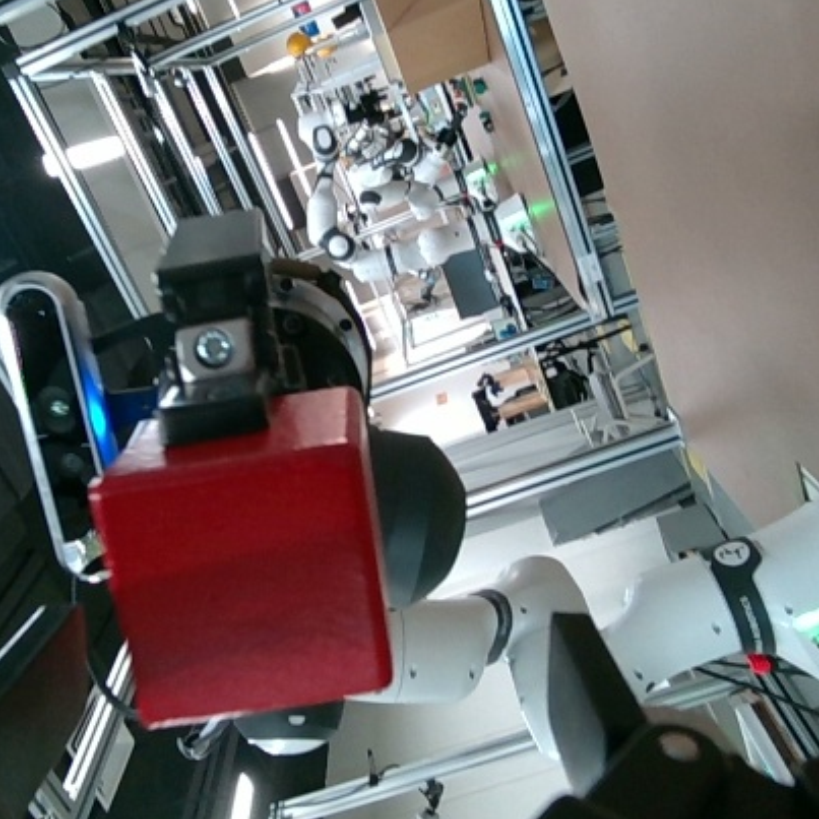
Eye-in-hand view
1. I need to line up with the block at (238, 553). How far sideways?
That's 0.7 inches left.
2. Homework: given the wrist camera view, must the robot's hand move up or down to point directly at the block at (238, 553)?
Looks like up.
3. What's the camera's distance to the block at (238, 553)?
Its depth is about 6.3 inches.
